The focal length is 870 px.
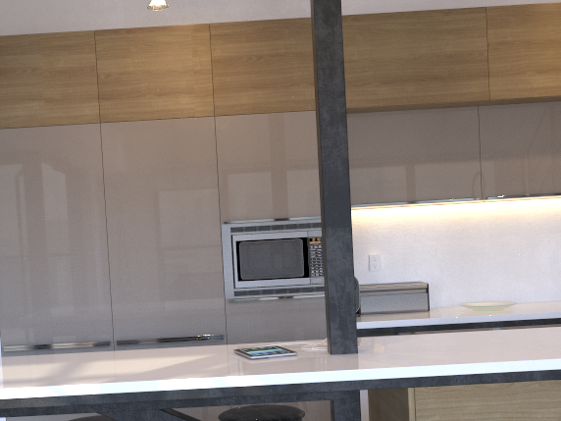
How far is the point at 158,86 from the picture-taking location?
15.0ft

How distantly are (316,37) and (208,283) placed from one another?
5.75 feet

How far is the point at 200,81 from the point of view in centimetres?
459

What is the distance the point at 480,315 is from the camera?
468 centimetres

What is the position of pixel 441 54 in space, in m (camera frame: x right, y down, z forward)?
(0.83, -0.80, 4.69)

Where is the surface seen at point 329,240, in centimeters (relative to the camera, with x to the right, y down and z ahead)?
(18, 11, 320)

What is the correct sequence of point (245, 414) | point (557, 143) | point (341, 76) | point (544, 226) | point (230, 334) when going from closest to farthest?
1. point (341, 76)
2. point (245, 414)
3. point (230, 334)
4. point (557, 143)
5. point (544, 226)

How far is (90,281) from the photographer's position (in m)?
4.52

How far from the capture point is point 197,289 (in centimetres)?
456

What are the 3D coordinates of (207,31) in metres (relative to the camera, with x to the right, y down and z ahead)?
(-0.38, -0.93, 4.60)

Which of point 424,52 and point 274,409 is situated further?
point 424,52

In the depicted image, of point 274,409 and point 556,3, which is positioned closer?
point 274,409

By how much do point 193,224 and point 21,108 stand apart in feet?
3.58

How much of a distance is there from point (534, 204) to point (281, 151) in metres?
1.67

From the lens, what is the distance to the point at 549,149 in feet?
16.2

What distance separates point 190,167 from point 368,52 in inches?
43.3

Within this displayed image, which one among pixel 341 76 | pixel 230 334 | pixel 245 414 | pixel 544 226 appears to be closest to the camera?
pixel 341 76

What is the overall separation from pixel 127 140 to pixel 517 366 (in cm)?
246

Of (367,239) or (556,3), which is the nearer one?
(556,3)

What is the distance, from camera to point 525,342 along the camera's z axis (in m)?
3.31

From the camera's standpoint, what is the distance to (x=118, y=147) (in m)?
4.55

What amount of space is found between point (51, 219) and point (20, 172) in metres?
0.30

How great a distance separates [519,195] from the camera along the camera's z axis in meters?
4.88
